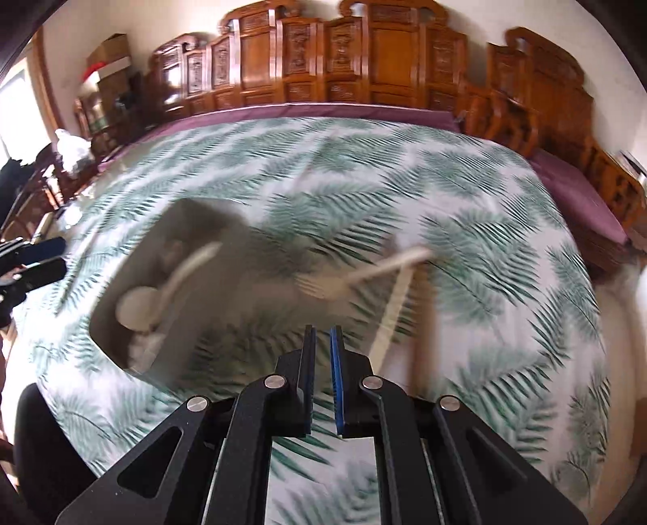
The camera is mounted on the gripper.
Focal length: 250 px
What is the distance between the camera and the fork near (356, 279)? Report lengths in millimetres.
~247 mm

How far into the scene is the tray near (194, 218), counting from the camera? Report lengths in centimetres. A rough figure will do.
~29 cm

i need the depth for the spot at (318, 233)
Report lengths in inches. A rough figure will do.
~11 in

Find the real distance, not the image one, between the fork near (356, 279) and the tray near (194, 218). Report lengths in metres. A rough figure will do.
~0.22 m

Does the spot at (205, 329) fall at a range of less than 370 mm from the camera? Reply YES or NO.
YES

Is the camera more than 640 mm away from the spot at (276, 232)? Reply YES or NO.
NO

